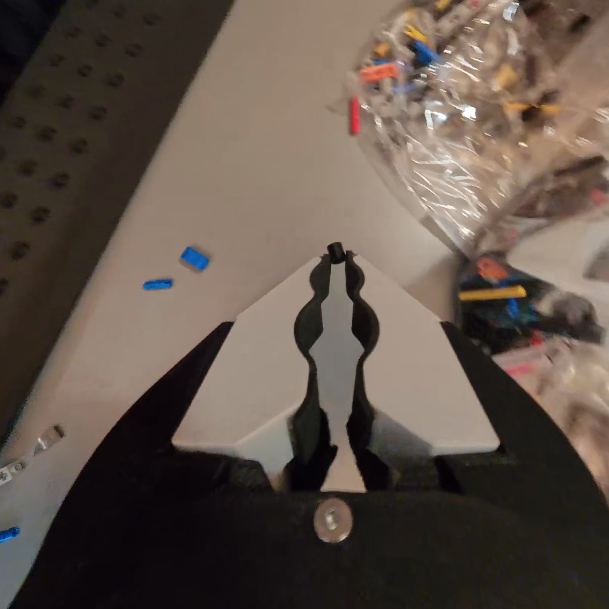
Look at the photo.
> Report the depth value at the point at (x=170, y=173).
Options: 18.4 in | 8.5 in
8.5 in
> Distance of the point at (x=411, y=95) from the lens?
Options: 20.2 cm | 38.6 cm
20.2 cm
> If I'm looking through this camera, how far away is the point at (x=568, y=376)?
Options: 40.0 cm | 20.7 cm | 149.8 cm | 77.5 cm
20.7 cm
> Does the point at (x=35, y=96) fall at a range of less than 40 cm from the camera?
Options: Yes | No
Yes
